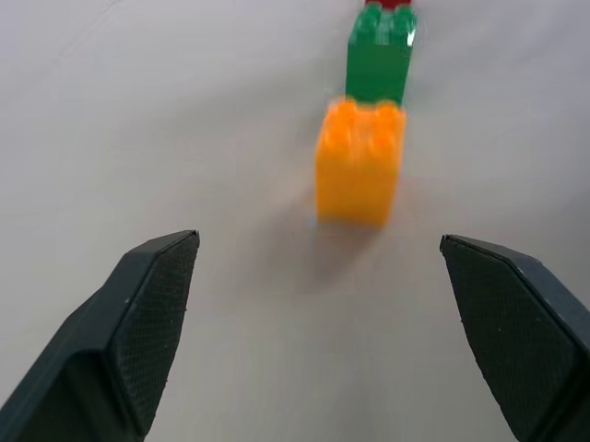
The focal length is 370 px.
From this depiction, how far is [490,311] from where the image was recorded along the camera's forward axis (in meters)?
0.077

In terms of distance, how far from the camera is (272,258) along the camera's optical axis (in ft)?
0.534

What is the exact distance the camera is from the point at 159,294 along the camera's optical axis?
0.072 metres

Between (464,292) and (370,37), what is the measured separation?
163mm

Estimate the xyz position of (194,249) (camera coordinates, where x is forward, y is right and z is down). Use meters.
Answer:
(0.100, -0.028, 0.007)

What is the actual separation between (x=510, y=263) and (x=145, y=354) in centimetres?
7.4

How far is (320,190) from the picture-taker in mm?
164

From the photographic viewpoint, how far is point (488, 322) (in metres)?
0.078

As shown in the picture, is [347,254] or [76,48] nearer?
[347,254]

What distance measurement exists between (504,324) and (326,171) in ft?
0.323

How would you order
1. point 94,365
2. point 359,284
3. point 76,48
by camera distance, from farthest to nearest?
point 76,48
point 359,284
point 94,365

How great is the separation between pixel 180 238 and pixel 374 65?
16.5cm

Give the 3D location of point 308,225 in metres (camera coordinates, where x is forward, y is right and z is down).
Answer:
(0.173, 0.006, 0.001)

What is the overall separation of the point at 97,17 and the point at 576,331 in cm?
42.3

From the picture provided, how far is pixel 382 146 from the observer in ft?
0.477

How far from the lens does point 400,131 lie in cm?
15.5

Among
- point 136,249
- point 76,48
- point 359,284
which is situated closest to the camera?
point 136,249

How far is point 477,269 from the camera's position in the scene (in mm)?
84

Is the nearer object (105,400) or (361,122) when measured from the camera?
(105,400)

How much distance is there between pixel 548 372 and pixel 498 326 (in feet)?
0.047

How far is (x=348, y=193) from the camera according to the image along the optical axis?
0.531 feet

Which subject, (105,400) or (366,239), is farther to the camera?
(366,239)

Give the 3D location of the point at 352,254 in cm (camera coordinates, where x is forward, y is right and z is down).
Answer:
(16.1, 2.5, 1.4)
